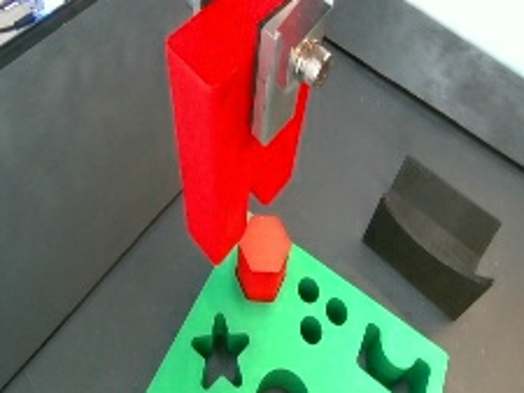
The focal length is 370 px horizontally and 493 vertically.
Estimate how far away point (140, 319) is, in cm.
41.8
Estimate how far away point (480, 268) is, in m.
0.44
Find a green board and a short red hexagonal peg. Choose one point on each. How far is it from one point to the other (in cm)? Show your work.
Green board: pixel (364, 384), depth ~ 33.7 cm
Short red hexagonal peg: pixel (264, 247), depth ~ 34.7 cm
Gap across the image ~ 13.2 cm
Depth gap = 34.7 - 33.7 = 1.0 cm
Straight-line distance = sqrt(gap across the image**2 + depth gap**2) = sqrt(13.2**2 + 1.0**2) = 13.2 cm
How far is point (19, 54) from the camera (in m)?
0.39
